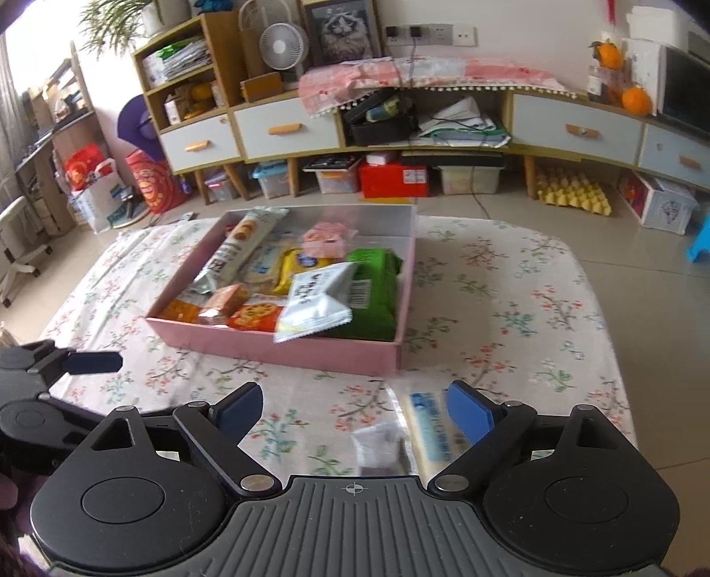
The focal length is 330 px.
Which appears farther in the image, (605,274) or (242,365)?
(605,274)

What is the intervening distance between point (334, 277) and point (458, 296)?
0.128 m

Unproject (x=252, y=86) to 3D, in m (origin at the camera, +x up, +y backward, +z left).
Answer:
(0.731, -0.889, 0.344)

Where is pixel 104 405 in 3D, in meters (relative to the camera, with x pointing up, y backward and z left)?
(-0.106, -0.269, 0.270)

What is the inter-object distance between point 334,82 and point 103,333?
3.019ft

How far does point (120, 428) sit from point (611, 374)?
319 millimetres

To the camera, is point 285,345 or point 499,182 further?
point 499,182

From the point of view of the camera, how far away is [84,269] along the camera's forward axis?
124.6 cm

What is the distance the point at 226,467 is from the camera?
0.061 m

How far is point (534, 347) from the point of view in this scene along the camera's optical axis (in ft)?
0.840

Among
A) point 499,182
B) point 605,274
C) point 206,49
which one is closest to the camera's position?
point 605,274

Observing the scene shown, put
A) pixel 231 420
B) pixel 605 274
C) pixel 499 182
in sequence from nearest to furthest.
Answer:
pixel 231 420, pixel 605 274, pixel 499 182

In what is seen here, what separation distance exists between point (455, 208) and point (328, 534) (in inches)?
41.75

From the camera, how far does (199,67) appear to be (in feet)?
2.705

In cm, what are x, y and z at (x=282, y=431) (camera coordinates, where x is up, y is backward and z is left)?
(-9.6, -23.9, 5.7)

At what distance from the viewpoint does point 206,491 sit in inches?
2.01

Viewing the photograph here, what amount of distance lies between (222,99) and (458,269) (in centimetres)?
119.8

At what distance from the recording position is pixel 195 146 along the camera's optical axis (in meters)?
1.062

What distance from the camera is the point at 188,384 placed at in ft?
0.913

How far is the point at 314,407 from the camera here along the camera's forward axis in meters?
0.251

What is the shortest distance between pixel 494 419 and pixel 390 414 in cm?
15.7

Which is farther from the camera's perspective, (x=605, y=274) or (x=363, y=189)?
(x=363, y=189)

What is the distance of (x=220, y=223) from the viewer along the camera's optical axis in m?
0.395
